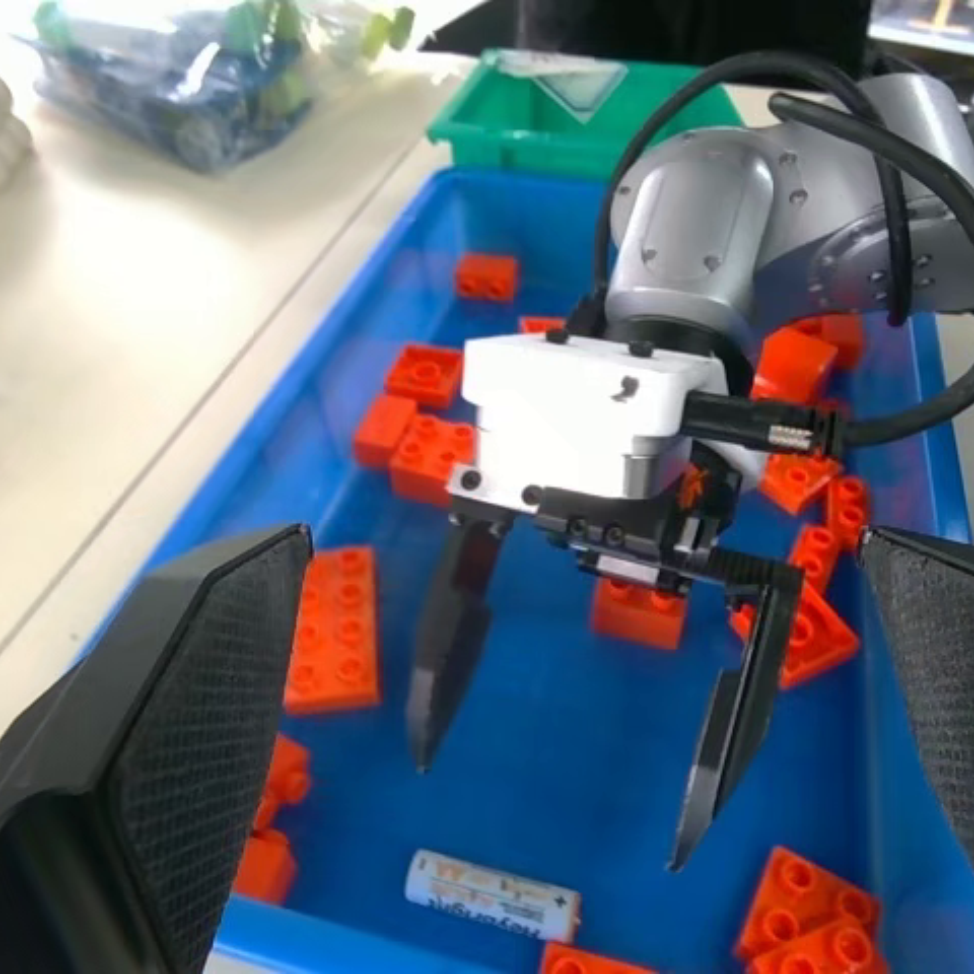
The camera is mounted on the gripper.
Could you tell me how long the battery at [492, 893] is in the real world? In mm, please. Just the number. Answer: 49
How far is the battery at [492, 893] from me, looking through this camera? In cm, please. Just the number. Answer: 22.0
